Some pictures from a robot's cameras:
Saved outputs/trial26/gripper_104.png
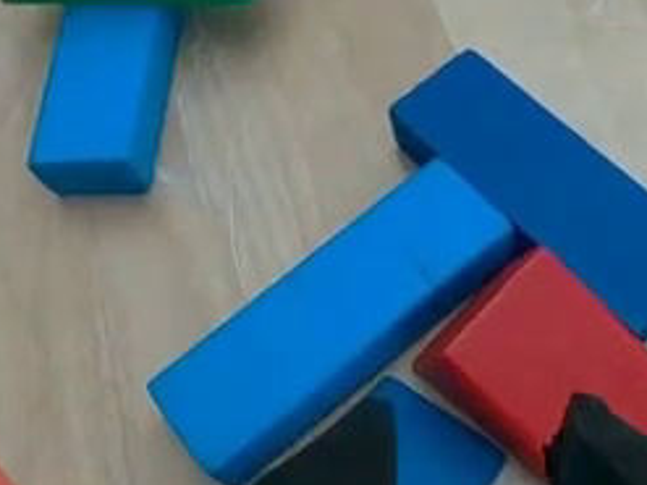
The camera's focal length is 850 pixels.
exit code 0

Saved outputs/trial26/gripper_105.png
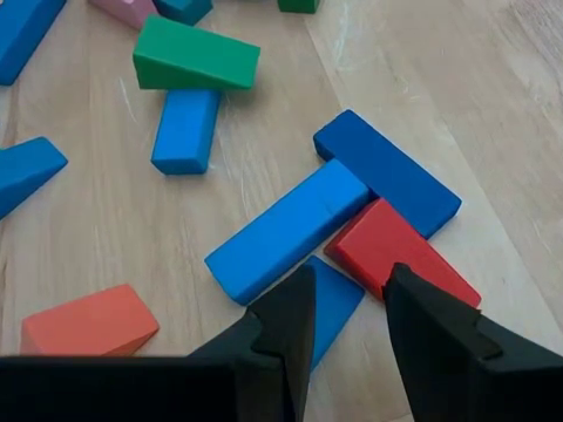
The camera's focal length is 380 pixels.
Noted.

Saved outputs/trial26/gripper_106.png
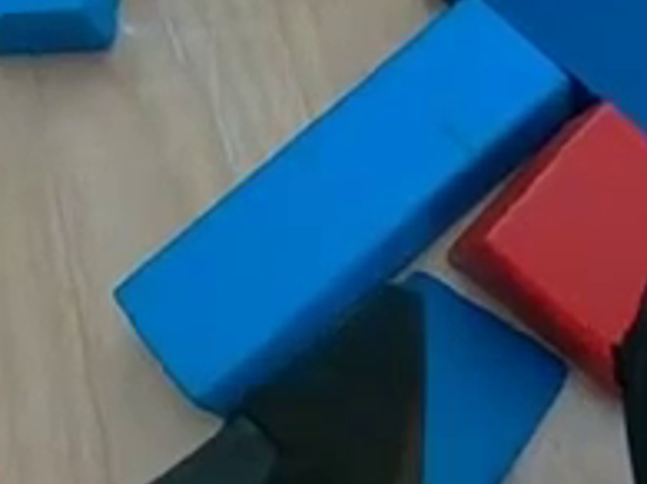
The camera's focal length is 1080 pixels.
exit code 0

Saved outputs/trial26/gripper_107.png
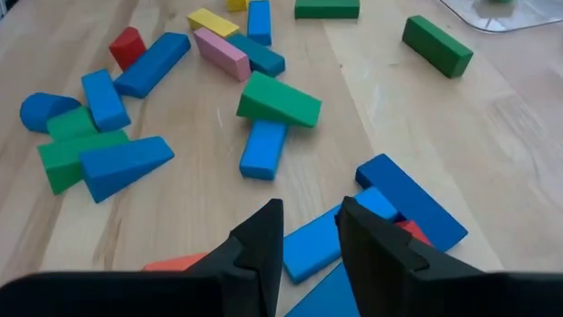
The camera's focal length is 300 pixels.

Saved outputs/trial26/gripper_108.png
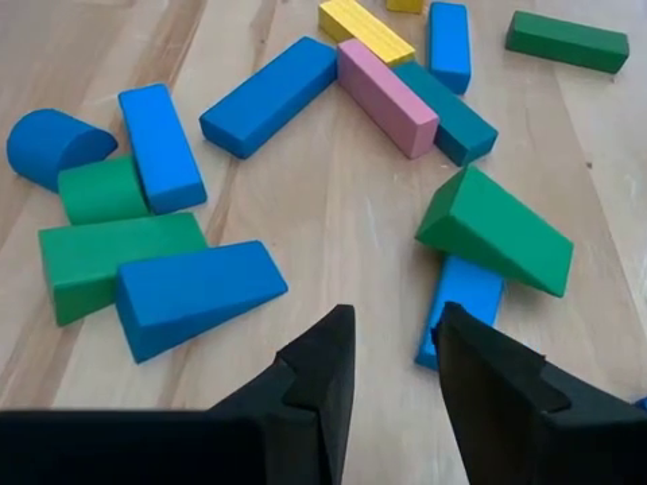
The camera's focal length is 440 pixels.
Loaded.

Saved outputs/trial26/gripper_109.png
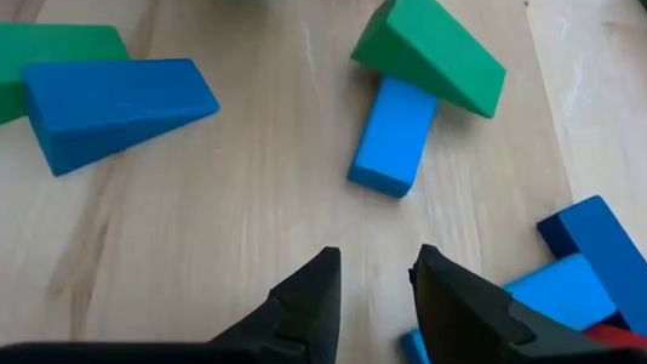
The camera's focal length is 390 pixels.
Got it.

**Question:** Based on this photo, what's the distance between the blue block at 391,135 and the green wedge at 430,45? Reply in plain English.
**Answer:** I get 3.8 centimetres.

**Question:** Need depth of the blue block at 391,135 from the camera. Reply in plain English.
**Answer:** The camera is 15.3 centimetres from the blue block at 391,135.

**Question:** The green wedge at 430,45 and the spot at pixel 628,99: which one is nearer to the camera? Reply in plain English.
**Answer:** That's the green wedge at 430,45.

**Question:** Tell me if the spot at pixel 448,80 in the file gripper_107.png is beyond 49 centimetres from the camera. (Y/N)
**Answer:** N

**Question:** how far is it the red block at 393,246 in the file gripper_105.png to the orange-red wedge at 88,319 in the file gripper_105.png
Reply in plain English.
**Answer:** Estimated: 12.8 centimetres.

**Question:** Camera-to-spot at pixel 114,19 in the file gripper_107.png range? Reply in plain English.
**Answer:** That's 38.3 centimetres.

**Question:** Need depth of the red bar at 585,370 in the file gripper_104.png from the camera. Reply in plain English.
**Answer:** 14.6 centimetres, roughly.

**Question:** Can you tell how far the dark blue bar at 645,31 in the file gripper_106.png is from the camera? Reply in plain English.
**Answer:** About 16.3 centimetres from the camera.

